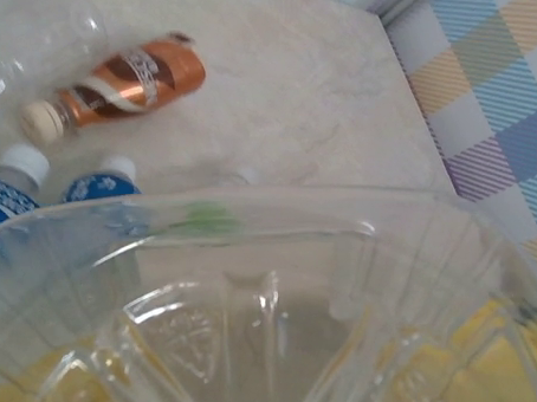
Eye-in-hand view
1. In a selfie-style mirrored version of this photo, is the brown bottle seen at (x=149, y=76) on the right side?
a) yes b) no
a
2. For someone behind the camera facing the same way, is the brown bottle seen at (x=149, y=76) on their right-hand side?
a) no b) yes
a
